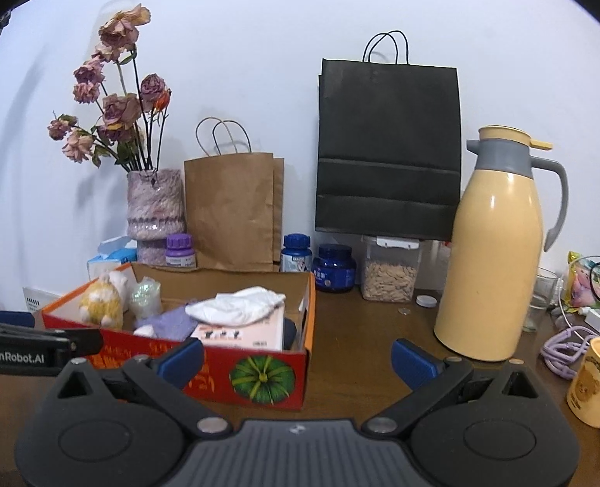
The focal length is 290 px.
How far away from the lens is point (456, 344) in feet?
1.08

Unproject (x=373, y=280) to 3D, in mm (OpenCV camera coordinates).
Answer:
(131, 65, 503)

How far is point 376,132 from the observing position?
45.4 cm

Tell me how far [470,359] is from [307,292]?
247 mm

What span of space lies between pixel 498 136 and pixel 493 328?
0.25m

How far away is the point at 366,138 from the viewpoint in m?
0.46

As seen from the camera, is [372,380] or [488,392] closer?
[488,392]

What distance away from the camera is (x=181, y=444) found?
4.2 cm

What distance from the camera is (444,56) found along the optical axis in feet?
1.59

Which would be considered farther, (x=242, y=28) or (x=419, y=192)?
(x=242, y=28)

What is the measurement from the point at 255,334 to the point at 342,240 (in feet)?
1.18

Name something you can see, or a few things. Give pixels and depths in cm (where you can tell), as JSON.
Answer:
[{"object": "thermos", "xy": [492, 264], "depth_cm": 29.5}, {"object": "purple cable", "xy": [562, 349]}, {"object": "yellow mug", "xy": [589, 380]}]

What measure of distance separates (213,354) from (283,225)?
41.7cm

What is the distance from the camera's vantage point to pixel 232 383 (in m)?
0.23

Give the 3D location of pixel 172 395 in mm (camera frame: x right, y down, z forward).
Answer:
(-33, 39, 62)

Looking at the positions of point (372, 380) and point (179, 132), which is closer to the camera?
point (372, 380)

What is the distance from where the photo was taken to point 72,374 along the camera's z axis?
6.1 cm

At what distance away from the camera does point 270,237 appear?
21.66 inches
